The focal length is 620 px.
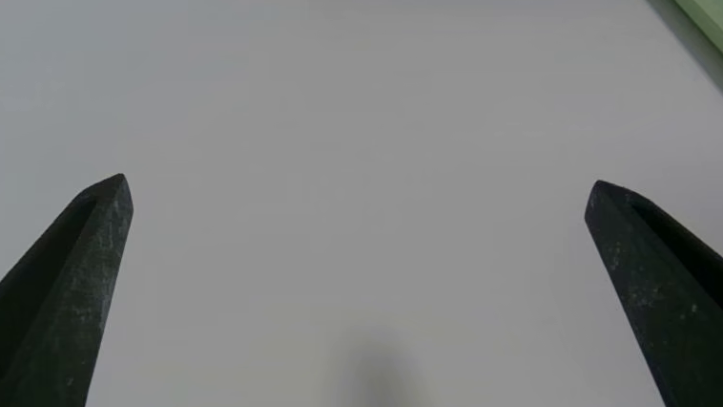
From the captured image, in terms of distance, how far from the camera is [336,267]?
0.225 metres

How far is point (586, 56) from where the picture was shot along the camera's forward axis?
0.324 meters

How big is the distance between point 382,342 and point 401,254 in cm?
3.9

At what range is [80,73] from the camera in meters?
0.321

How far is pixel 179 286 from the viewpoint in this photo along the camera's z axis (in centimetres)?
21.8

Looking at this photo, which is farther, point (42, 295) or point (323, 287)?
point (323, 287)

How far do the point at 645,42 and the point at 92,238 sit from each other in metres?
0.316

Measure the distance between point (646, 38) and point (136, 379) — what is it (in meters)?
0.300

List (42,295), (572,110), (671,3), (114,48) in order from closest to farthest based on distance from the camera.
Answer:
(42,295), (572,110), (114,48), (671,3)

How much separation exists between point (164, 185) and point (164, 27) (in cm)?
14.1

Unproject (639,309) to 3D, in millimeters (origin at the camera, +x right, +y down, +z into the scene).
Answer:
(47, 18, 108)

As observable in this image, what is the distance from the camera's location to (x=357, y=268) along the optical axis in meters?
0.225

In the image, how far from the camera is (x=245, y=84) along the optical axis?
1.021 ft

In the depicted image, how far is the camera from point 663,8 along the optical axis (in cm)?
35.9

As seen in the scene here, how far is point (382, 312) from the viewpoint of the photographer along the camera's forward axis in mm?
211

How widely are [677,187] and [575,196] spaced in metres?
0.041

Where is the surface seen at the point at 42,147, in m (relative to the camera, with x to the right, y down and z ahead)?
(-0.150, -0.026, 0.276)

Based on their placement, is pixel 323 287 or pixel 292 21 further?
pixel 292 21

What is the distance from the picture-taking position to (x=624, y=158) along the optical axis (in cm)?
26.8

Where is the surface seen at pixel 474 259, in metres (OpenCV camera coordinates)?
(0.040, 0.021, 0.228)

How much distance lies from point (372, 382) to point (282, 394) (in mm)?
28

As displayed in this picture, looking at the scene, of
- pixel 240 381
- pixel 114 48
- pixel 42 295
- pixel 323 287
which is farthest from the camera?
pixel 114 48

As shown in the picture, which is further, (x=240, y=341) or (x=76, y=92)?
(x=76, y=92)
